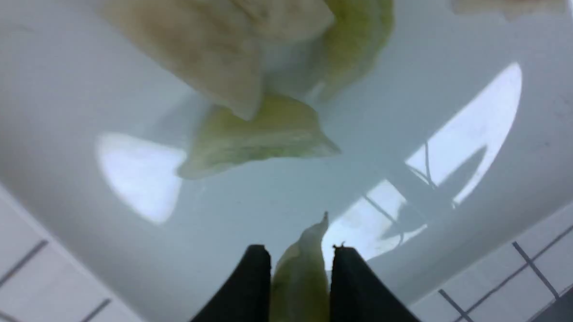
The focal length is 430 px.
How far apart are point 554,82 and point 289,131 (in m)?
0.143

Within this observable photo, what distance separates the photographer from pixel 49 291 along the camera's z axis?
0.182 m

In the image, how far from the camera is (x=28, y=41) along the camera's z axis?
0.486 ft

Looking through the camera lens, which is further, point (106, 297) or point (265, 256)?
point (106, 297)

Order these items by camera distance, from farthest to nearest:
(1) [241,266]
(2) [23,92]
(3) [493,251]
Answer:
(3) [493,251] → (2) [23,92] → (1) [241,266]

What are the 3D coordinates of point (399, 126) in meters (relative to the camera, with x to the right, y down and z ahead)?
(0.052, -0.016, 0.200)

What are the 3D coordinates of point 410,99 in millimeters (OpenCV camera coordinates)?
(56, -28, 197)

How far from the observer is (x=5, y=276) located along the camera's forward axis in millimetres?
175

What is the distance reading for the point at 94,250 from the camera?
0.181m

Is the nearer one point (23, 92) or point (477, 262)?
point (23, 92)

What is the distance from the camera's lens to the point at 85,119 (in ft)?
0.528

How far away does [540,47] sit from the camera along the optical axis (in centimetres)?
20.6

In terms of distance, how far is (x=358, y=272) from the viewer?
98 mm

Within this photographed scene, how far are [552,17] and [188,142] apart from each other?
0.572ft

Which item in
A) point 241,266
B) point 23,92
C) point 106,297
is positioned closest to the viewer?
point 241,266

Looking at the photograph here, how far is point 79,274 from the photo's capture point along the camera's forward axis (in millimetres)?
182

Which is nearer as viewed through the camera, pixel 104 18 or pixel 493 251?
pixel 104 18

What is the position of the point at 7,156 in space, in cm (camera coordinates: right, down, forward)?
(-10.3, -0.2, 16.3)

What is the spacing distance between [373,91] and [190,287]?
0.120 meters

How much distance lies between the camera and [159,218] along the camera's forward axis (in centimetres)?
18.1

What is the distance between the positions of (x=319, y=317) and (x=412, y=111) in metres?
0.120

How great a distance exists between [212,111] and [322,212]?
0.071 meters

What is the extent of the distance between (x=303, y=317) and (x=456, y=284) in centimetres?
16.9
